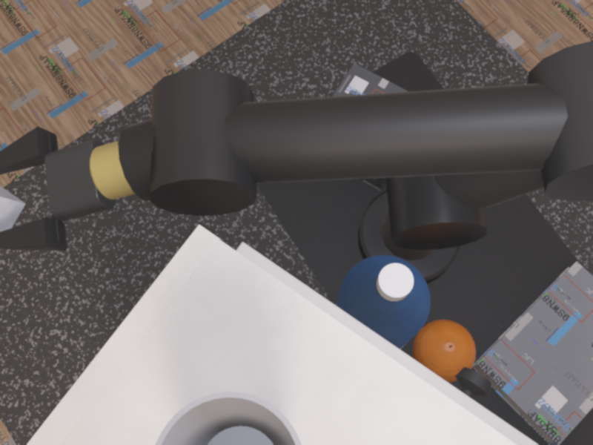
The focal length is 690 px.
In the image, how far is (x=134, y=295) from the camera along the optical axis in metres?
0.91

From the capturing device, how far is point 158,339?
0.46 meters

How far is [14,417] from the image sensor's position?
0.86 m

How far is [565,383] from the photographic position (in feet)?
2.76

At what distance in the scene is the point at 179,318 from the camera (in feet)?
1.51

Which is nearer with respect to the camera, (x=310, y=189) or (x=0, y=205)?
(x=0, y=205)

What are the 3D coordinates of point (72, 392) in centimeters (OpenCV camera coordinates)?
(-14.4, 10.9, 44.4)

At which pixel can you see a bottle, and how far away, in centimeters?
(386, 297), 59.8 centimeters

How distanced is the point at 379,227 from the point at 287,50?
31.3 cm

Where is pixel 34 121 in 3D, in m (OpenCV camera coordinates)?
(-0.724, -0.280, 1.912)

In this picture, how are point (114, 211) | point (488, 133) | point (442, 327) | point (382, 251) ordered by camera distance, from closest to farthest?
1. point (488, 133)
2. point (442, 327)
3. point (382, 251)
4. point (114, 211)

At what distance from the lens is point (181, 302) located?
463 millimetres

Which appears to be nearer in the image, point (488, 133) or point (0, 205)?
point (488, 133)

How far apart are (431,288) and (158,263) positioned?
14.25 inches

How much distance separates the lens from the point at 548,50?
1983mm

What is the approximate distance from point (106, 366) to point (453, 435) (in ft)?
0.74

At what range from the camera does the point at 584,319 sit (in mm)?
865

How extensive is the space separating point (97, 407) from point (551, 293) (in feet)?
2.05
